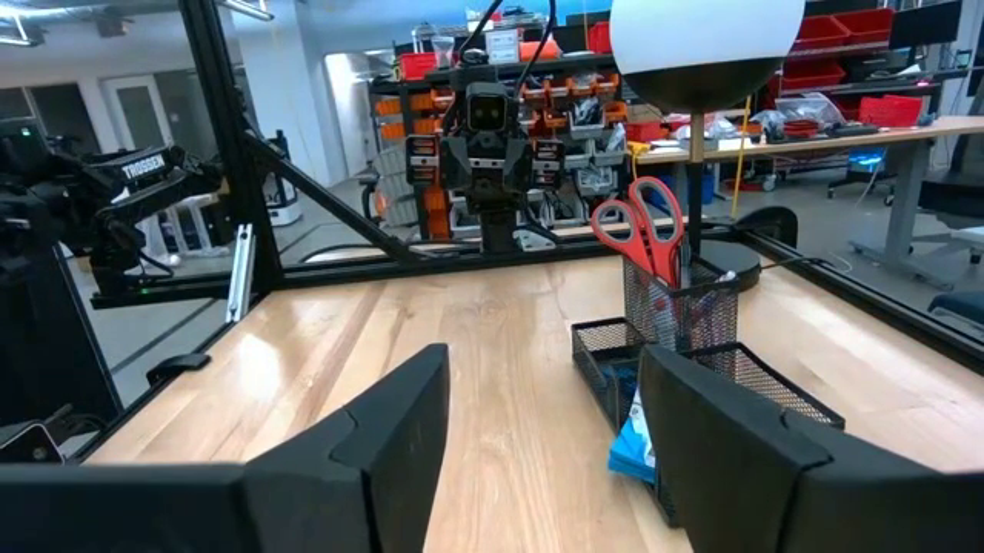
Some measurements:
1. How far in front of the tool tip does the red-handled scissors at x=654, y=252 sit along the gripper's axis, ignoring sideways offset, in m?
Estimated 0.312 m.
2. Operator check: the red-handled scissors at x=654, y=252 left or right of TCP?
Right!
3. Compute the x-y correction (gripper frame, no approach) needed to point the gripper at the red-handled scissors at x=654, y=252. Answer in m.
It's 0.127 m to the right and 0.073 m down in the gripper's frame.
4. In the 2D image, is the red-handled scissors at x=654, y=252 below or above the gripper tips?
In the 2D image, the red-handled scissors at x=654, y=252 is above the gripper tips.
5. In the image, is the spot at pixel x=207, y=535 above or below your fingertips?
In the image, the spot at pixel x=207, y=535 is below the fingertips.
